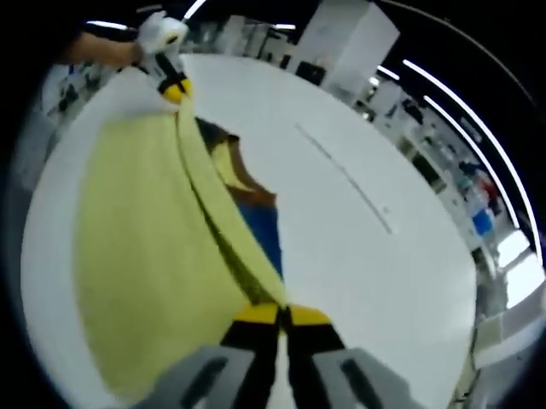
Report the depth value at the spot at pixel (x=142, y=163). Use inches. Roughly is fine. Its depth is about 6 in.
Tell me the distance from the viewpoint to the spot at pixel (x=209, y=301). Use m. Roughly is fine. About 0.12 m.
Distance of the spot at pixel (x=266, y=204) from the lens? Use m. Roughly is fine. The spot at pixel (x=266, y=204) sits about 0.19 m away.
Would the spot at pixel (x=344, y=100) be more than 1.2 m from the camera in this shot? Yes.
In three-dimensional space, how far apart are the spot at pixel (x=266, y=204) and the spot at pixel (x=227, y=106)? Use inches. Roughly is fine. I get 11 in.
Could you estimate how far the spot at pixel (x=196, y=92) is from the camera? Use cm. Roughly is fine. The spot at pixel (x=196, y=92) sits about 33 cm away.
